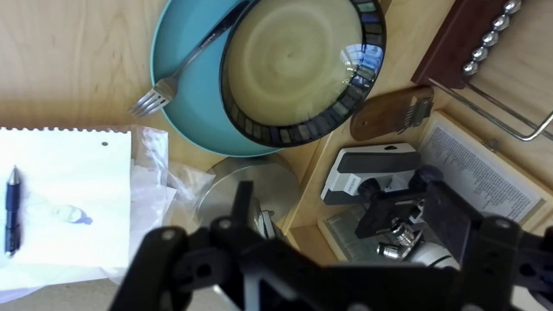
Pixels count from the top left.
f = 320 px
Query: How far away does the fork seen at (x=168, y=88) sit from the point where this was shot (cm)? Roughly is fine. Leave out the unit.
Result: 33
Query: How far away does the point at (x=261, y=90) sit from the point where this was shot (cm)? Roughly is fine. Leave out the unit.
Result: 38
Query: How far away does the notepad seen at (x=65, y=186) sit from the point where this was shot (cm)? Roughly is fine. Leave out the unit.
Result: 34
